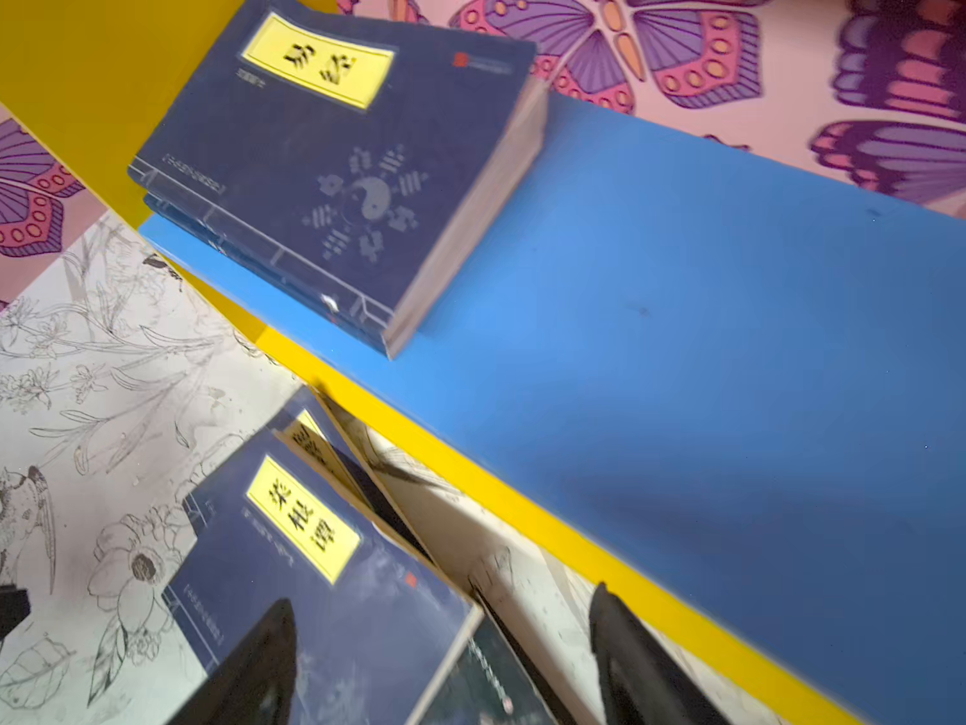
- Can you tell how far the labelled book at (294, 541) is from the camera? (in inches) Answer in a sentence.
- The z-distance from the camera to the labelled book at (294, 541) is 11.2 in.
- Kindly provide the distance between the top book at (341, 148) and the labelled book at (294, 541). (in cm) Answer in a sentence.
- The Euclidean distance from the top book at (341, 148) to the labelled book at (294, 541) measures 22.3 cm.
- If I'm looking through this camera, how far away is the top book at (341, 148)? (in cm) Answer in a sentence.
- The distance between the lens and the top book at (341, 148) is 19.8 cm.
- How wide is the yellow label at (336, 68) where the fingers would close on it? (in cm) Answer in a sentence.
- The true width of the yellow label at (336, 68) is 2.7 cm.
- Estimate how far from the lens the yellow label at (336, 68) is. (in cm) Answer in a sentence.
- The z-distance from the camera to the yellow label at (336, 68) is 20.8 cm.
